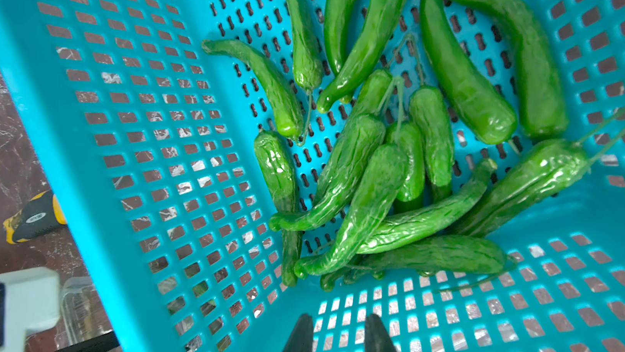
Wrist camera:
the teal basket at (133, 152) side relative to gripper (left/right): Left
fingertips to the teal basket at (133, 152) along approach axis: 6.7cm
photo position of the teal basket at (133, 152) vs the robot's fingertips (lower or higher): Higher
